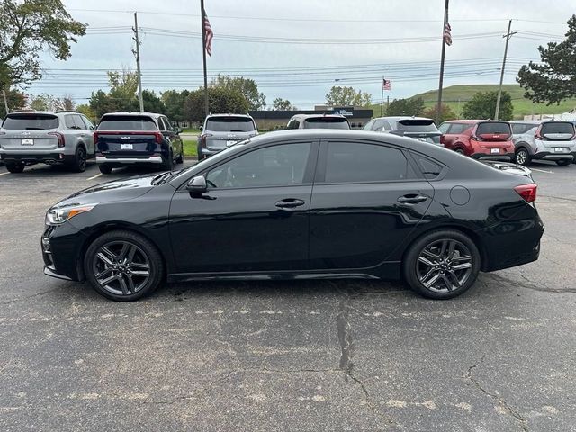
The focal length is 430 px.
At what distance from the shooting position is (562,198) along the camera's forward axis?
9.33 metres

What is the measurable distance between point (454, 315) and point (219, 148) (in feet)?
29.7

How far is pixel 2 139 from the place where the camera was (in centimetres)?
1109

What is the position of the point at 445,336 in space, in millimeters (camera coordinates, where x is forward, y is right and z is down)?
(3408, 1243, 946)

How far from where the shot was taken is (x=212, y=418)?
2.49m

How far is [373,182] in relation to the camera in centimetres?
396

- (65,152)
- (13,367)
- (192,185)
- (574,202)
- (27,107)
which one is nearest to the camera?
(13,367)

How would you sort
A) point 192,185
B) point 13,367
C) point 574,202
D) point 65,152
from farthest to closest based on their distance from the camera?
point 65,152 → point 574,202 → point 192,185 → point 13,367

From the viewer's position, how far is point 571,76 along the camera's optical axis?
44500mm

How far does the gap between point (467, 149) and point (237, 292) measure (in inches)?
479

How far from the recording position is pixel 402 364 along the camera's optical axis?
9.93 ft

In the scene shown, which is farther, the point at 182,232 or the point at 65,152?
the point at 65,152

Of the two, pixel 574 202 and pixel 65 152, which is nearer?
pixel 574 202

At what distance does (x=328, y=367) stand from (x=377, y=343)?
521mm

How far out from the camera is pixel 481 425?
2.43 m

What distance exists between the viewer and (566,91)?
45.3 meters

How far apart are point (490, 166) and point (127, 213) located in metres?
3.48

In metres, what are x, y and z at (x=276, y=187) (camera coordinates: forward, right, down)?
(3.89, -0.10, -0.25)

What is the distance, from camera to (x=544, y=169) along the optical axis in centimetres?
1462

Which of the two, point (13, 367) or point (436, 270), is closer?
point (13, 367)

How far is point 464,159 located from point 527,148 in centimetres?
1264

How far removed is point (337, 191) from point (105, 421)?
8.15 ft

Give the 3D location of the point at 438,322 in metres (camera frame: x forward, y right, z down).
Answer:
(3.63, 1.26, 0.89)
